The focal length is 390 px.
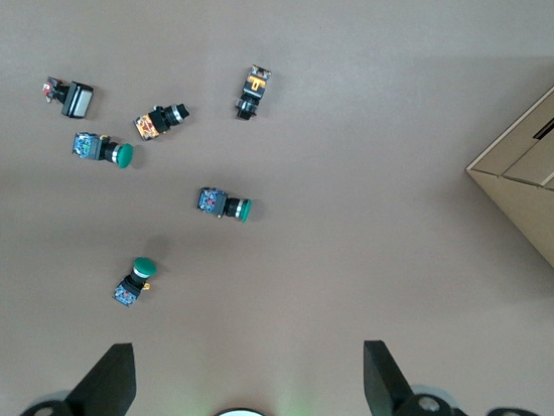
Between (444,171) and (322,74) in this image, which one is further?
(444,171)

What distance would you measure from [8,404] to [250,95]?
699mm

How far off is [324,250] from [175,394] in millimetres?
380

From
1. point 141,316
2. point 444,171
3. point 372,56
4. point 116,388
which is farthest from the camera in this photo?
point 141,316

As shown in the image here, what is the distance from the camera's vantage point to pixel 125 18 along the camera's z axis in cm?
55.7

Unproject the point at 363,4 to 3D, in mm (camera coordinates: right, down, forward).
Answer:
(125, -296, 563)

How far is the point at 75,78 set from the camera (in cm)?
57.3

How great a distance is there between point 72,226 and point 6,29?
0.990 ft

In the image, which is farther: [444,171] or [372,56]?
[444,171]

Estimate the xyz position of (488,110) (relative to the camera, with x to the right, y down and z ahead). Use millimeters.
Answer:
(329, -152, 604)

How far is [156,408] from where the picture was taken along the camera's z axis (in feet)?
2.330

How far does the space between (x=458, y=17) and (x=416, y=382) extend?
61.9 centimetres

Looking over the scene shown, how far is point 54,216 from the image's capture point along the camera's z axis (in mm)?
621

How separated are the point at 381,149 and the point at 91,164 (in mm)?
455

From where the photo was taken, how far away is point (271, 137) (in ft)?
1.979

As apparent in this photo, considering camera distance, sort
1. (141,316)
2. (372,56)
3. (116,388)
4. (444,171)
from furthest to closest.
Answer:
(141,316) > (444,171) > (372,56) > (116,388)

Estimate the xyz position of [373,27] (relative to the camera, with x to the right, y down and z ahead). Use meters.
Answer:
(0.142, -0.266, 0.571)

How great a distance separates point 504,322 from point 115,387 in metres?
0.739

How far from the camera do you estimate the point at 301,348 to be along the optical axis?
690mm

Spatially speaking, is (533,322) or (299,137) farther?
(533,322)

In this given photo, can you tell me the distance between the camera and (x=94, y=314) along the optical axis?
0.663 meters

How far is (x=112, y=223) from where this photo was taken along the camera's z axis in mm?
627

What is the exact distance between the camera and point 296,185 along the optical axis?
62.2 centimetres
